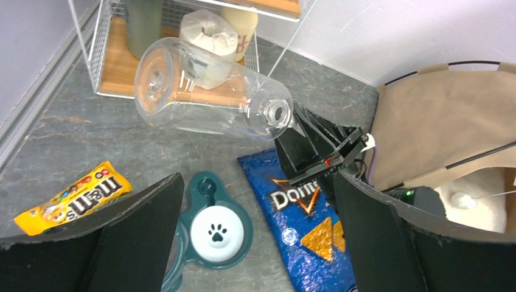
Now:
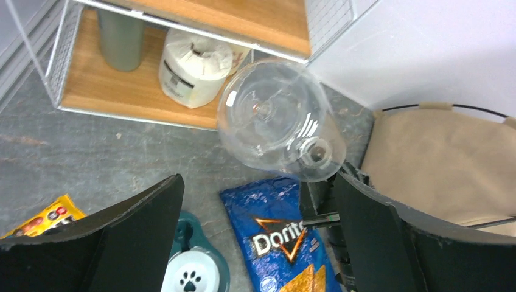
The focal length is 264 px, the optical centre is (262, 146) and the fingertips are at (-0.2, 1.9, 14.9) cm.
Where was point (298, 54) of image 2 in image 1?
[289, 13]
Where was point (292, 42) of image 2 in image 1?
[284, 4]
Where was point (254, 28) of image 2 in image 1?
out of view
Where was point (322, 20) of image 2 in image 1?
out of view
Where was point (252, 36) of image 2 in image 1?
[249, 0]
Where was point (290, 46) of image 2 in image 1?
[282, 7]
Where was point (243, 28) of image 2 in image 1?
out of view
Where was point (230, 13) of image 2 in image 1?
out of view
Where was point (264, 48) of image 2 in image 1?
[260, 11]
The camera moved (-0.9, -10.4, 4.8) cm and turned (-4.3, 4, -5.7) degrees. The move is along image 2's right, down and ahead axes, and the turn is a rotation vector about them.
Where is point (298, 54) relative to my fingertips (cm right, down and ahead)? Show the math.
Same point in image 1: (289, 13)
Lens distortion: small
Corrected for the turn = (289, 13) rotated by (4.3, -4, 5.7) degrees = (286, -9)
Disparity in y = -9 - 54 = -63 px
Pixels from centre = -9 - 146 = -155 px
Depth = (focal length * move down - pixels from centre * move ahead) / disparity = (264 * (-10.4) - (-155) * 4.8) / (-63) = (-2745.6 - (-744)) / (-63) = -2001.6 / (-63) = 31.8 cm
Right of the camera = (x - centre x) * depth / focal length = (298 - 262) * 31.8 / 264 = 4.3 cm
Down from the camera = (y - centre y) * depth / focal length = (54 - 146) * 31.8 / 264 = -11.1 cm
Offset = (right, down, depth) - fingertips = (4.3, -11.1, 31.8) - (-0.2, 1.9, 14.9) = (4.5, -13.0, 16.9) cm
Between the fingers? no
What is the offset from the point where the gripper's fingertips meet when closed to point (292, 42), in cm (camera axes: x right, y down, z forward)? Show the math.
Same point in image 1: (284, 4)
Lens distortion: small
Corrected for the turn = (284, 4) rotated by (4.3, -4, 5.7) degrees = (282, -20)
Disparity in y = -20 - 42 = -62 px
Pixels from centre = -20 - 146 = -166 px
Depth = (focal length * move down - pixels from centre * move ahead) / disparity = (264 * (-10.4) - (-166) * 4.8) / (-62) = (-2745.6 - (-796.8)) / (-62) = -1948.8 / (-62) = 31.4 cm
Right of the camera: about 3.7 cm
Down from the camera: about -12.5 cm
Offset = (right, down, depth) - fingertips = (3.7, -12.5, 31.4) - (-0.2, 1.9, 14.9) = (3.9, -14.4, 16.5) cm
Between the fingers? no
